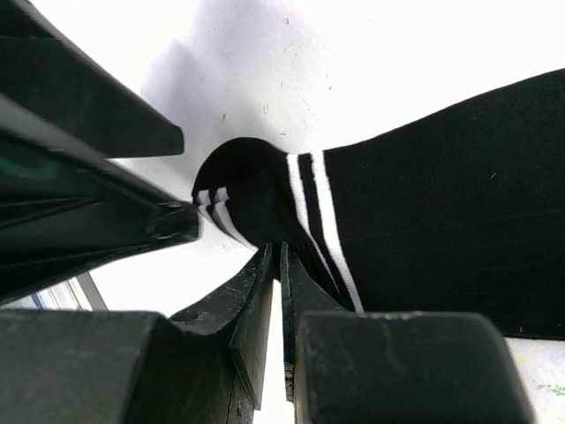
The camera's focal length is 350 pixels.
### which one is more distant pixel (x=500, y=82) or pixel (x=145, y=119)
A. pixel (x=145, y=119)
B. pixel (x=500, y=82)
A.

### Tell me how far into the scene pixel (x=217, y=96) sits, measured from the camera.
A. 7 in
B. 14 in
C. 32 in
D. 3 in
A.

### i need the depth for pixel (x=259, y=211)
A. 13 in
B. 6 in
B.

